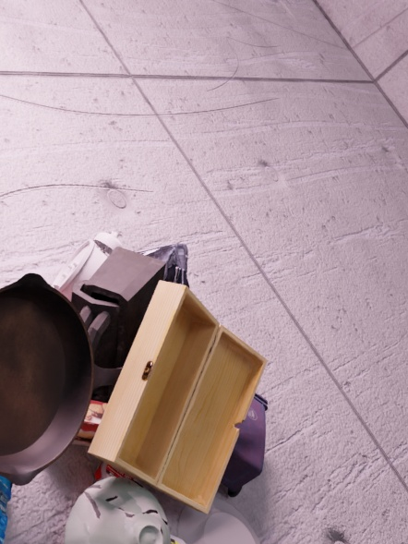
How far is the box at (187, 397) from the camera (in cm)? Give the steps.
Edge pixels: (190, 289), (115, 469)
Real size ≈ 26.8 cm
Size in the image = sqrt((190 - 115)^2 + (469 - 289)^2) = 195 px
Focal length ≈ 850 px
Depth = focal length * real size / size in the image = 850 * 26.8 / 195 = 116.8 cm
